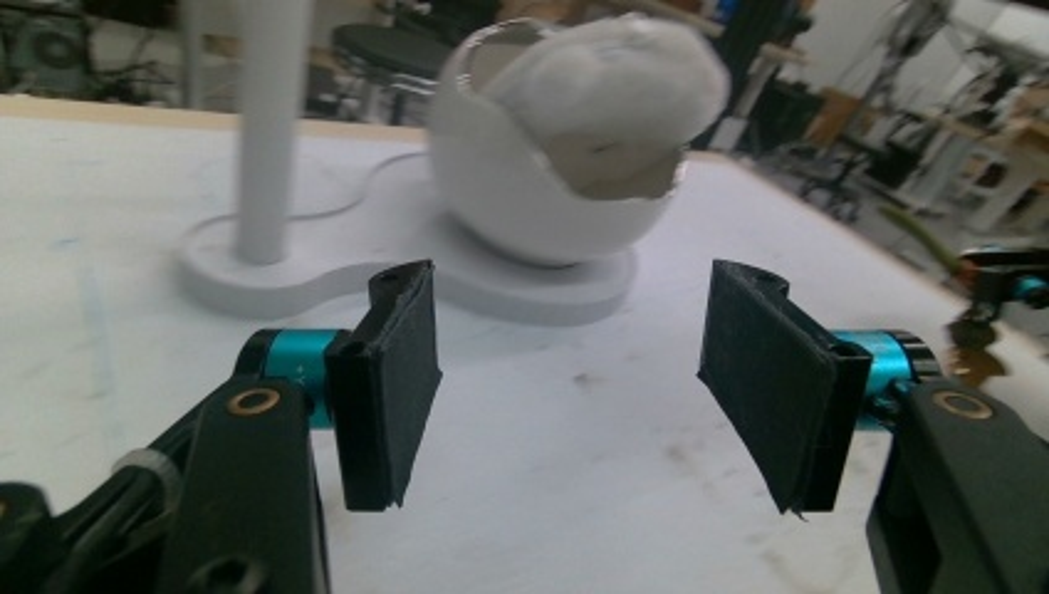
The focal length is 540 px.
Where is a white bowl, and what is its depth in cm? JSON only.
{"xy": [557, 186], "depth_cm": 23.3}
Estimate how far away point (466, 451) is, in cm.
19.4
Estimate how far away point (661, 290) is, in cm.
34.7
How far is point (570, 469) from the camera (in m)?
0.204
